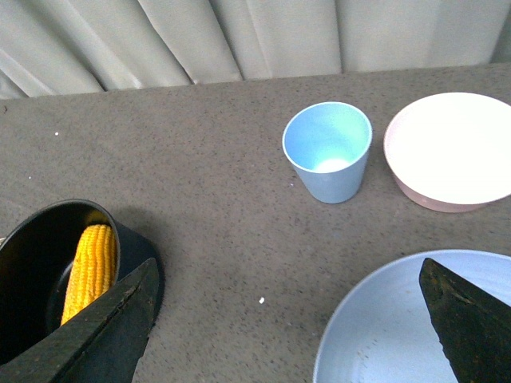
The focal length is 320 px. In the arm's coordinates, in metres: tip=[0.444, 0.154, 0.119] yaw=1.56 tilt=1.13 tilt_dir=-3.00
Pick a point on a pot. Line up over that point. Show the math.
Pot: pixel (33, 240)
Where the gripper would land: (336, 349)
Error right in the image ≈ -0.317 m
Error up in the image ≈ 0.112 m
Image right, in the arm's axes = (cos(yaw), sin(yaw)) = (cos(1.56), sin(1.56)) = (0.011, 1.000)
Image up, in the arm's axes = (-sin(yaw), cos(yaw)) = (-1.000, 0.011)
Move = error right × image right + error up × image up = -0.317 × (0.011, 1.000) + 0.112 × (-1.000, 0.011) = (-0.115, -0.316) m
New position = tip + move = (0.444, 0.154) + (-0.115, -0.316) = (0.329, -0.162) m
Distance to move = √((-0.115)² + (-0.316)²) = 0.336 m
Lined up before the move (within 0.02 m)? 0.336 ≥ 0.02, so no
